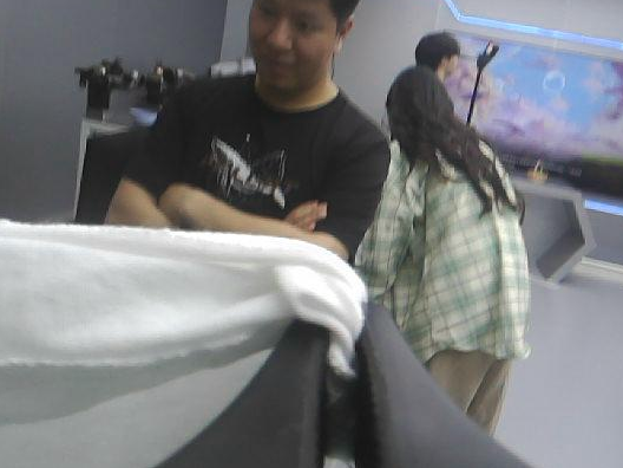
Query: Measure how far the spot at column 592, row 6 and the spot at column 569, row 232 are from each other. Report lengths in cm.
Result: 153
Query: In this image, which is closer: the spot at column 54, row 67 or the spot at column 221, row 37?
Result: spot at column 54, row 67
Query: Give me the range from the camera to the spot at column 414, row 372. Report lengths in cm.
Result: 9
Query: Compare the depth of the spot at column 569, row 232 and the spot at column 412, row 446; which is closer to the camera?
Result: spot at column 412, row 446
Query: Could you check if the spot at column 592, row 6 is closer to the camera than 840 cm? (yes/no)
Result: Yes.
